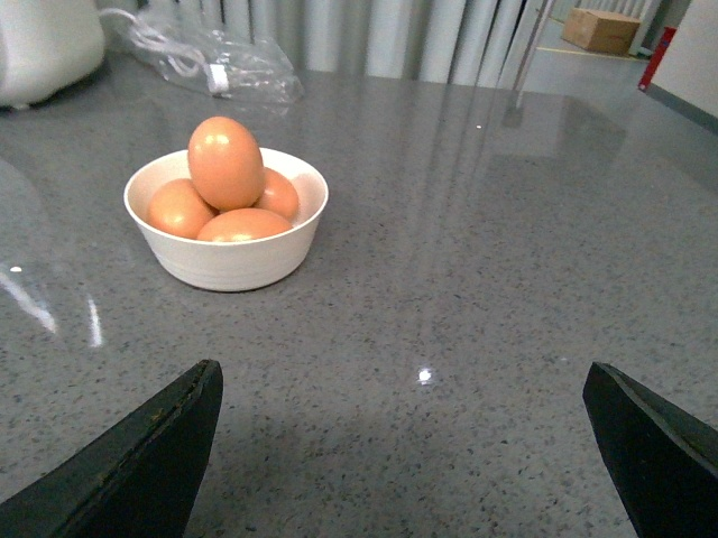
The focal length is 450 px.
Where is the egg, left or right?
left

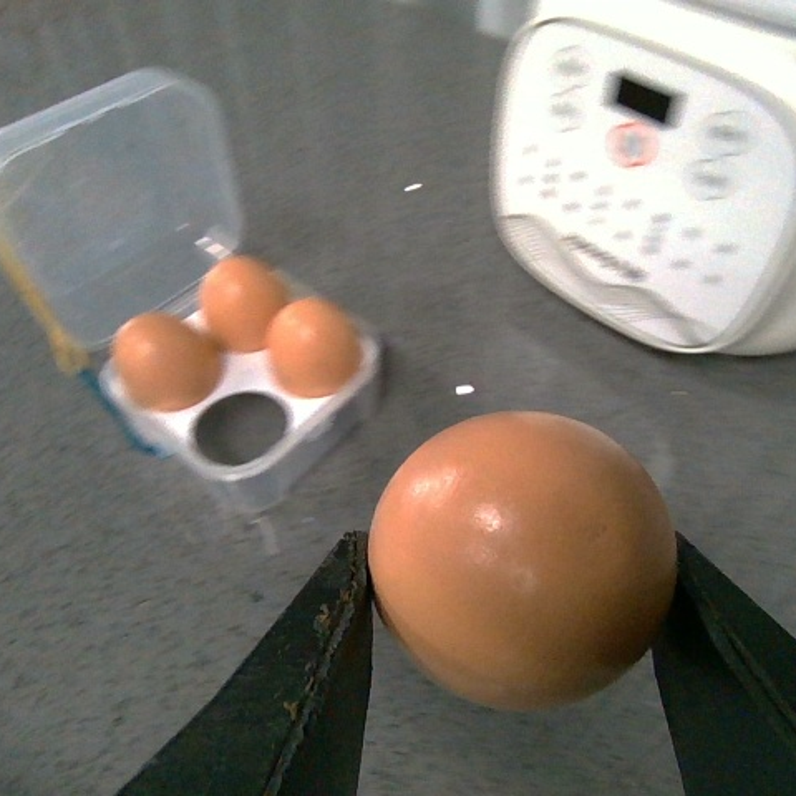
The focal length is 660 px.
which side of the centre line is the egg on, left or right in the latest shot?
right

